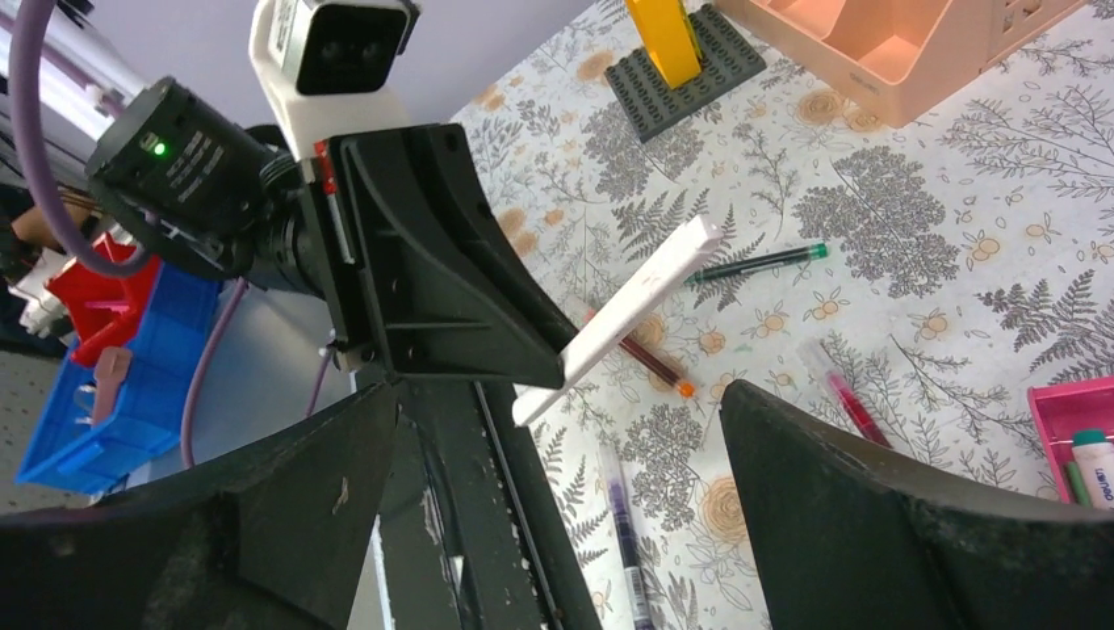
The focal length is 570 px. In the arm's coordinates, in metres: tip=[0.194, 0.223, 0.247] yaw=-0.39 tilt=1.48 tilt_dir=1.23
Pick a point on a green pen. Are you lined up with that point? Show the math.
Green pen: at (813, 252)
Going straight down, the gripper lands at: (772, 557)
Gap right in the image ≈ 0.069 m
Gap up in the image ≈ 0.190 m
Image right, in the arm's axes = (cos(yaw), sin(yaw)) = (cos(-0.39), sin(-0.39)) = (0.925, -0.380)
Image up, in the arm's axes = (-sin(yaw), cos(yaw)) = (0.380, 0.925)
Move = gap right × image right + gap up × image up = 0.069 × (0.925, -0.380) + 0.190 × (0.380, 0.925) = (0.136, 0.150) m
Target = tip + move = (0.194, 0.223) + (0.136, 0.150) = (0.330, 0.373) m
Length of the move = √(0.136² + 0.150²) = 0.202 m
Lined up (within 0.02 m)? 0.202 ≥ 0.02, so no
